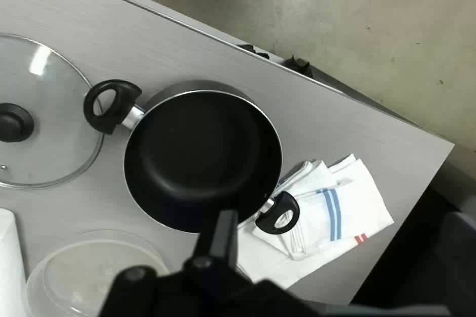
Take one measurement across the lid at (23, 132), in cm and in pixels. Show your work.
True span ≈ 24.2 cm
Edge pixels: (23, 37), (23, 187)
Span in pixels = 187 - 37 = 150 px
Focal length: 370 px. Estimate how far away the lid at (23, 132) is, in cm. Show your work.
Depth = focal length × true span / span in pixels = 370 × 24.2 / 150 = 59.7 cm
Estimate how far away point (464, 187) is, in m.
0.733
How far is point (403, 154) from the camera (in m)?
0.759
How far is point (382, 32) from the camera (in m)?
1.356
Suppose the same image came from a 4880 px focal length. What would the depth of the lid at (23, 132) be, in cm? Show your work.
Depth = focal length × true span / span in pixels = 4880 × 24.2 / 150 = 787.3 cm
